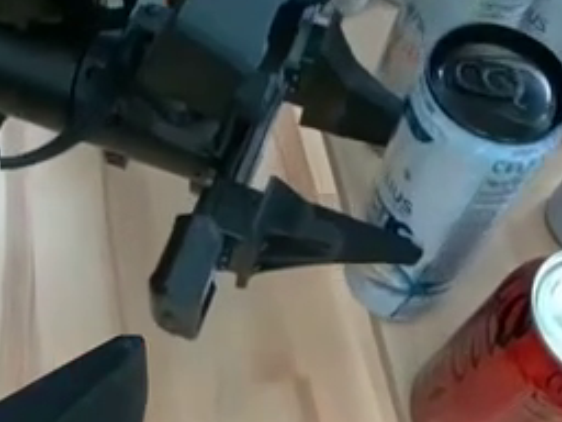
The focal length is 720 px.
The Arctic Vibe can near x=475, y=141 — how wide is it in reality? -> 5.3 cm.
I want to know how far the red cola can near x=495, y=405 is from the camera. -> 27.3 cm.
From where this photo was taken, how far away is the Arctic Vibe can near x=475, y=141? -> 24.8 cm.
